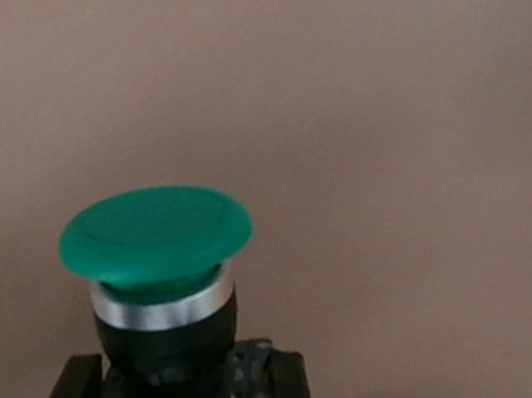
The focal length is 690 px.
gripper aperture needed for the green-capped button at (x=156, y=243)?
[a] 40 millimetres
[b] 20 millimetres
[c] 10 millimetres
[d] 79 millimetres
a
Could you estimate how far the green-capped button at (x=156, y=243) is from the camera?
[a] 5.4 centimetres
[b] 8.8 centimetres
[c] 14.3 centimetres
c
